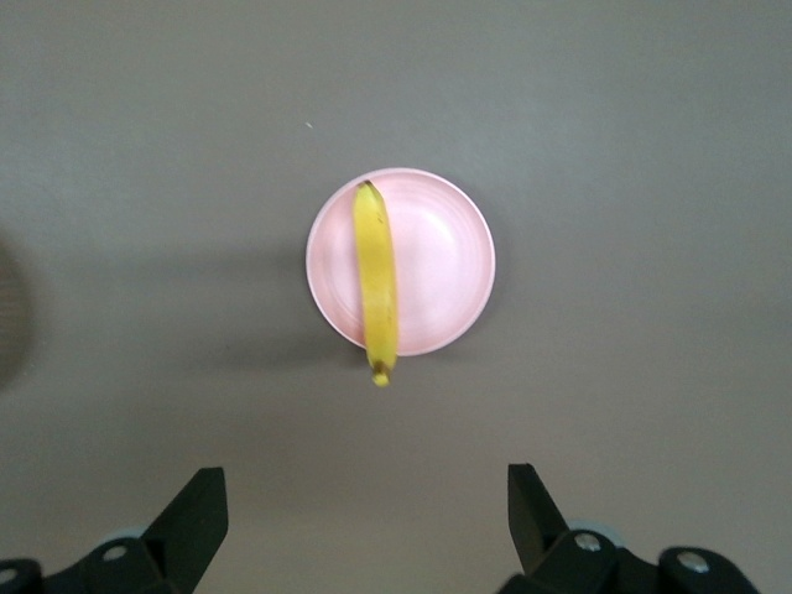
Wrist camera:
how far left-right is the plate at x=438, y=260 relative to the hand
a: right: 0.056 m b: left: 0.056 m

a

Homework: given the wrist camera view, must the robot's hand move up or down to point directly at the banana?
a: up b: down

a

How far in front of the tool tip does the plate sit along the tool axis, ignoring sideways offset?
a: 0.356 m b: 0.168 m

a

In the direction the gripper is pointing, how far off is the banana?
a: 0.110 m b: 0.188 m c: 0.065 m d: 0.319 m

d

